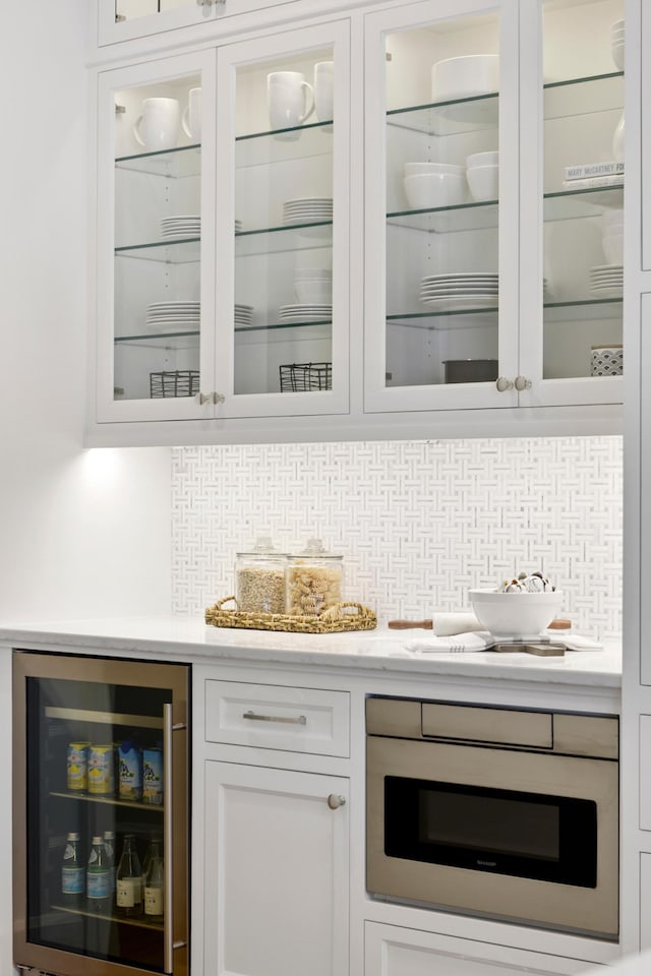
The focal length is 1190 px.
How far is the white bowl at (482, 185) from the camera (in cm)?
263.3
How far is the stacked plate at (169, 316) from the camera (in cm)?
311.3
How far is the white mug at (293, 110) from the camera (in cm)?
293.0
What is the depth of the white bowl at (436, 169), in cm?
272.1
